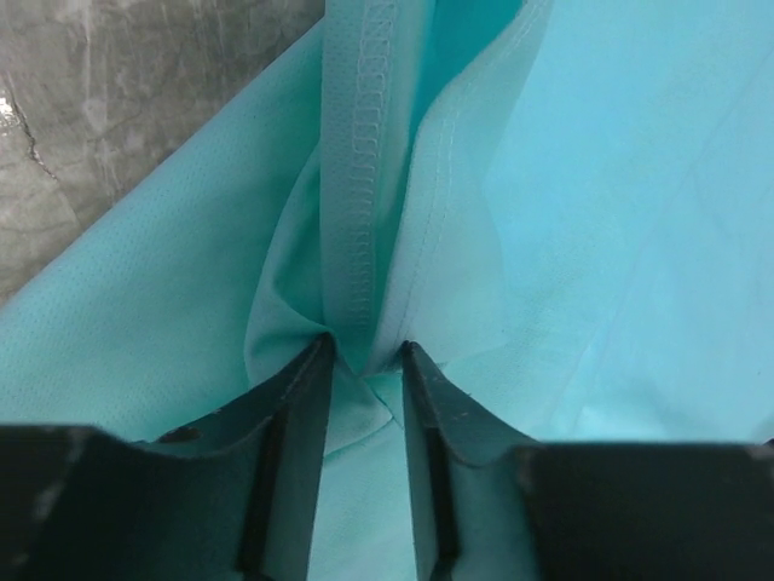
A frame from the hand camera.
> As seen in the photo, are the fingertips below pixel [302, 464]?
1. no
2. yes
1
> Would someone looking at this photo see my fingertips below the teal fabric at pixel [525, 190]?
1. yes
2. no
1
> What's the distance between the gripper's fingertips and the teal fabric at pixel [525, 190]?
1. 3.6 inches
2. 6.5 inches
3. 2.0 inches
1
